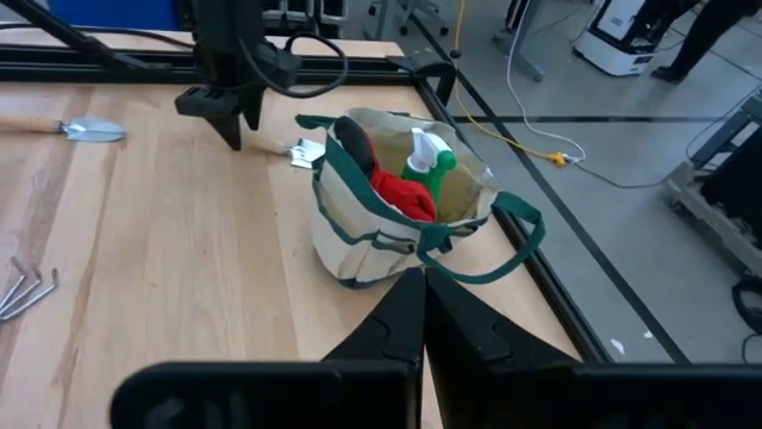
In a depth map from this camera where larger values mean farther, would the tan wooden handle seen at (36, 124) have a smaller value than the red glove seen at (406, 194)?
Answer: No
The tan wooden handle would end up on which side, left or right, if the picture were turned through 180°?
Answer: Right
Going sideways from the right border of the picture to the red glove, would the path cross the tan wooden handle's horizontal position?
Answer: No
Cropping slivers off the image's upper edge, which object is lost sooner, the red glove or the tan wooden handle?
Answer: The tan wooden handle
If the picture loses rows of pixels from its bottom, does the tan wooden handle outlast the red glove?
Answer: Yes
